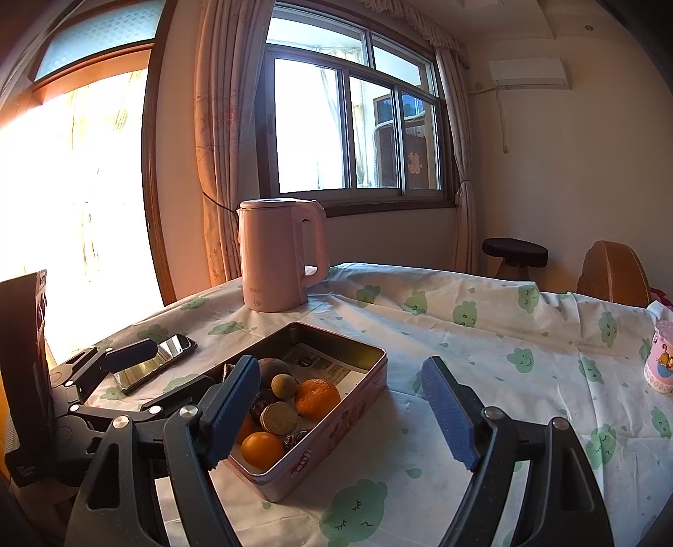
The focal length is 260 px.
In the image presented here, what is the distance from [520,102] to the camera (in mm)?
1473

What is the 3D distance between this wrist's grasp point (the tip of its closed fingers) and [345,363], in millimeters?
214

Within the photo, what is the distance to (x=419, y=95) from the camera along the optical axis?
1.659 metres

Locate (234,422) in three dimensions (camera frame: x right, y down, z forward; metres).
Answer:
(-0.040, 0.050, 0.083)

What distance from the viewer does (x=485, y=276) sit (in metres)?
2.238

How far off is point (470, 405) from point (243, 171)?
3.883ft

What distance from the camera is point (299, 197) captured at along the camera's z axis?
1.341 m

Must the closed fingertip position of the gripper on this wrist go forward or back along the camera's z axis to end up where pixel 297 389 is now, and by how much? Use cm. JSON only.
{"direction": "forward", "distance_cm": 11.6}

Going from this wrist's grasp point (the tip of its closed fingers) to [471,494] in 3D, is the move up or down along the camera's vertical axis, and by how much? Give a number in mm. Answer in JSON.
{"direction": "down", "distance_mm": 17}

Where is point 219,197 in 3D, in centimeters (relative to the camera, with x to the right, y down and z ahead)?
(-48.8, -37.9, 92.7)

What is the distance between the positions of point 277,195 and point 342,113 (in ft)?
2.351

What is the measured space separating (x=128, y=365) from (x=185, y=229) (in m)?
0.990

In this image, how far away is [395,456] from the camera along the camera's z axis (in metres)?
0.195

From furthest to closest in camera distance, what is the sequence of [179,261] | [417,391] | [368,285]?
[179,261] → [368,285] → [417,391]

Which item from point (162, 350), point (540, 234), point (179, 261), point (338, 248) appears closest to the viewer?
point (162, 350)

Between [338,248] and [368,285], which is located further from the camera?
[338,248]

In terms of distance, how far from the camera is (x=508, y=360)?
0.980 ft

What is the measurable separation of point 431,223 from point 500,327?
5.949ft

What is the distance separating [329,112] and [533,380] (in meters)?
1.653

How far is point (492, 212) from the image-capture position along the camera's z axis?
214.4 centimetres

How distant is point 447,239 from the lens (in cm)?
218.4

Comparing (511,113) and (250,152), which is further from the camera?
(511,113)

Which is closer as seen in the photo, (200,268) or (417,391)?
(417,391)

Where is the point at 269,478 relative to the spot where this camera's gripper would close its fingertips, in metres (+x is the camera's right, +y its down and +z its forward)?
(-0.051, 0.098, 0.014)

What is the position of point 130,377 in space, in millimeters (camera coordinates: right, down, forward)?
(-320, 134, 282)

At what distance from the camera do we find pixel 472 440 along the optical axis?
0.066 metres

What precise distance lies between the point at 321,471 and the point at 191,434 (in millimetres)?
170
